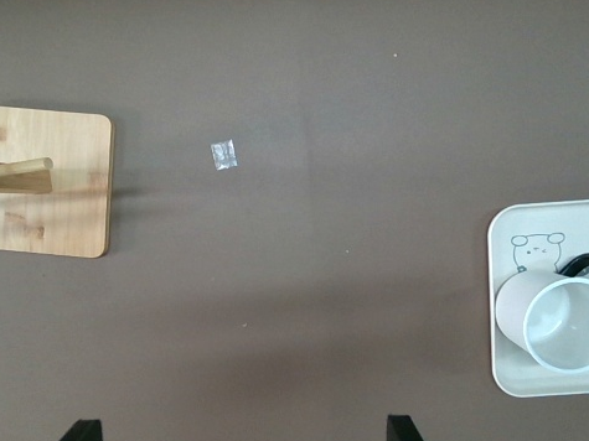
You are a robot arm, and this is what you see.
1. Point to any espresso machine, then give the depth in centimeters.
no espresso machine in this image
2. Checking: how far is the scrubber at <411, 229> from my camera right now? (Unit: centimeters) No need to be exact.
no scrubber in view
